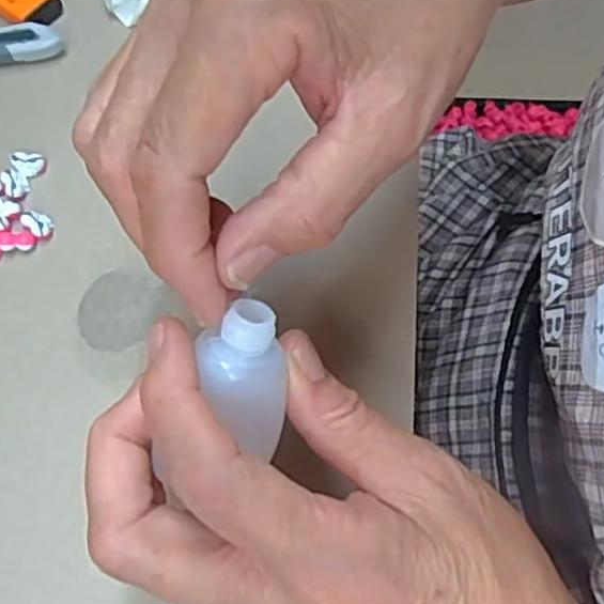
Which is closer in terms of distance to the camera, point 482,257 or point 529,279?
point 529,279

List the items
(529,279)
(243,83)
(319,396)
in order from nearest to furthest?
(243,83) < (319,396) < (529,279)

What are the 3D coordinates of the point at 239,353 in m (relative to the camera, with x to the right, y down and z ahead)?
(-0.015, 0.013, 0.179)

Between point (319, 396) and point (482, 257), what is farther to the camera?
point (482, 257)

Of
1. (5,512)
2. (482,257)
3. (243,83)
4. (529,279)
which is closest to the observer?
(243,83)

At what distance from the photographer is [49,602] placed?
24.2cm

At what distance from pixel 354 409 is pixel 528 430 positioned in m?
0.143

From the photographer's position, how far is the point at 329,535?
169 mm

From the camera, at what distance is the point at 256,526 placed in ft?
0.540

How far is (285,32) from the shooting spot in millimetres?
148

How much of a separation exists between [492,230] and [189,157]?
276mm

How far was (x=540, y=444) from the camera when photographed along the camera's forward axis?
309 mm

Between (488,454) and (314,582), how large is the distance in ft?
0.557

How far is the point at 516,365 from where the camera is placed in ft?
1.069

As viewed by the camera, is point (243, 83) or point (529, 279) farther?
point (529, 279)

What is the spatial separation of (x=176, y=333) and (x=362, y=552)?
70 millimetres

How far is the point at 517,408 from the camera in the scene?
1.043 feet

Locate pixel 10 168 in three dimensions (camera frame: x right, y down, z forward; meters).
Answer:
(-0.128, -0.059, 0.312)

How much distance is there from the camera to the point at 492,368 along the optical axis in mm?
330

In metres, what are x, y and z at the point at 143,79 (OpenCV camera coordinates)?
(-0.037, -0.052, 0.164)

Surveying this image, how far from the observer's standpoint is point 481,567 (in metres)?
0.185

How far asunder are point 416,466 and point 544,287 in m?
0.088

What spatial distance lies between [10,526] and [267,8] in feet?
0.655
